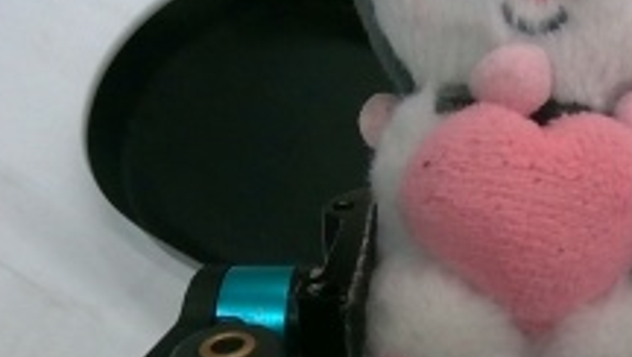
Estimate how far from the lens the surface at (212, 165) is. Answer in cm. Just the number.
30.2
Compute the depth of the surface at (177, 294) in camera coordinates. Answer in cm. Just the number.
27.2
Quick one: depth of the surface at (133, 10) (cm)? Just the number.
37.4
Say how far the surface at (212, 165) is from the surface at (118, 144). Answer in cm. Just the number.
4.4
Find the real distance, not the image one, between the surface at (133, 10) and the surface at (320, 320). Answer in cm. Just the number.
33.5
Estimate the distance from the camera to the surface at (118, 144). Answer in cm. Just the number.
31.1
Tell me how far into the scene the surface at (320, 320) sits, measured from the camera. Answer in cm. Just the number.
7.1
